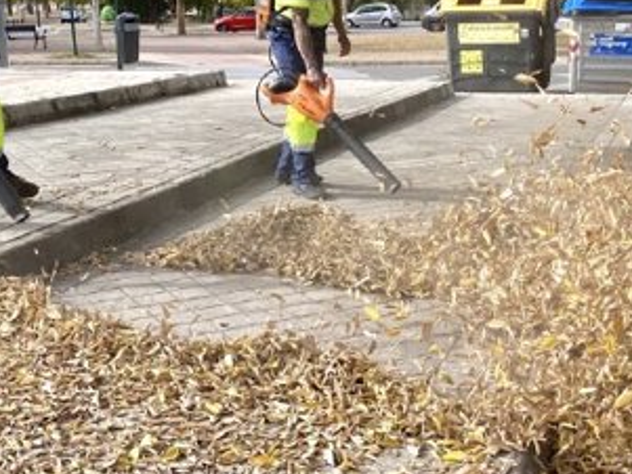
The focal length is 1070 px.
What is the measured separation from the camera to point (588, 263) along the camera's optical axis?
156 inches

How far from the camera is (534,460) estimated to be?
311cm

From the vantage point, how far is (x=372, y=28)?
53.3 metres

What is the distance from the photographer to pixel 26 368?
381 centimetres

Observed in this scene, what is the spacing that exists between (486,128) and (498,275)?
5941mm

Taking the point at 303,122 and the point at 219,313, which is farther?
the point at 303,122

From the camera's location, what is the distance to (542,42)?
14.1 m

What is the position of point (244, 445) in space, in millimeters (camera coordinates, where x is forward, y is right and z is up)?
(3216, -204, -608)

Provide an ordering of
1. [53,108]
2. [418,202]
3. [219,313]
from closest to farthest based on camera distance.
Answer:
[219,313] → [418,202] → [53,108]

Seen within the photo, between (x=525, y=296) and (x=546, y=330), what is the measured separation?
0.27 m

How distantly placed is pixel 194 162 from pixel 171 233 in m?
1.36

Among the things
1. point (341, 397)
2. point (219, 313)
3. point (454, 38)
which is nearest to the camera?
point (341, 397)

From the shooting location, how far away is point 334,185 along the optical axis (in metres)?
7.14

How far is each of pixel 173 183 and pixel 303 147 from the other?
0.86 m

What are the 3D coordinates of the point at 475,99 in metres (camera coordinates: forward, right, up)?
(13.01, 1.97, 1.70)

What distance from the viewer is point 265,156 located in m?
7.73

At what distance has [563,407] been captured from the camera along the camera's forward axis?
3.18 metres

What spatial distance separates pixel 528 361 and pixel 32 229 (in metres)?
2.84

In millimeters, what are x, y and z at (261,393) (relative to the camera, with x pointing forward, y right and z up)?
(3569, -174, -507)

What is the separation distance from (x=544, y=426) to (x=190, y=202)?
3.78 meters

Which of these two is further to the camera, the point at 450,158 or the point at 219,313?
the point at 450,158

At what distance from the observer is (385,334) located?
4.11m

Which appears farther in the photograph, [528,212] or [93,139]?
[93,139]
